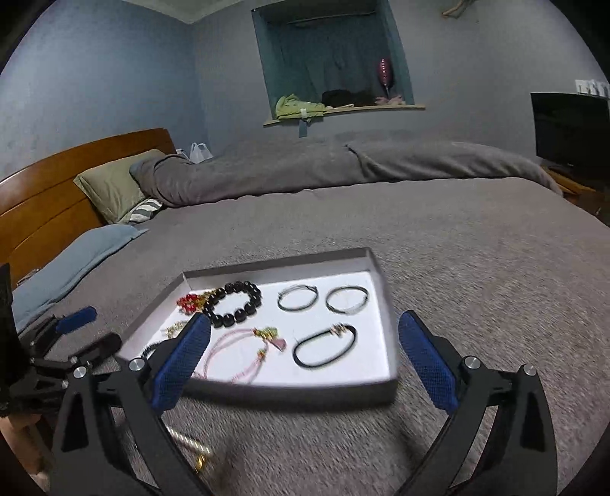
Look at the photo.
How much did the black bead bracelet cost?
I can't tell its price from the photo.

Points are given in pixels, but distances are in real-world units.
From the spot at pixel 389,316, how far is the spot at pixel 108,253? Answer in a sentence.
The distance from the spot at pixel 389,316 to the spot at pixel 108,253 is 33.5 in.

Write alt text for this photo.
A gripper reaches toward a shallow box of bracelets on a grey-covered bed.

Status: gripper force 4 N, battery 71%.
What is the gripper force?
The gripper force is 4 N.

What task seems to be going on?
Sorting jewelry into a box

